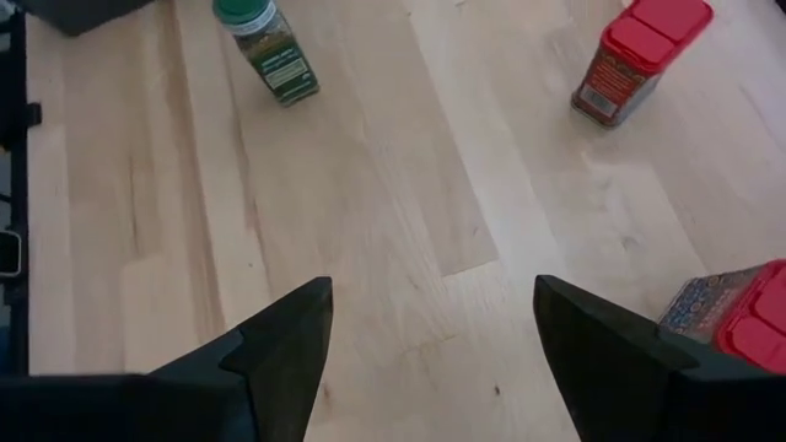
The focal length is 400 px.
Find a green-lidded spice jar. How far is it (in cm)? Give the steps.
Position in the image: (252, 19)
Edge pixels: (247, 59), (290, 28)
Apparent size = sqrt((290 - 247)^2 + (59 - 28)^2) = 53 px
Physical size: about 4.1 cm
Depth = focal length * physical size / apparent size = 400 * 4.1 / 53 = 30.9 cm
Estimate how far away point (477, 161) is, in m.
0.34
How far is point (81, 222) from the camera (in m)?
0.38
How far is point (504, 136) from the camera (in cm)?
34.3
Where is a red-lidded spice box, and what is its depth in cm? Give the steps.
Position in the image: (658, 25)
Edge pixels: (607, 27), (661, 72)
Apparent size = sqrt((661 - 607)^2 + (72 - 27)^2) = 70 px
Physical size: about 4.7 cm
Depth = focal length * physical size / apparent size = 400 * 4.7 / 70 = 26.9 cm
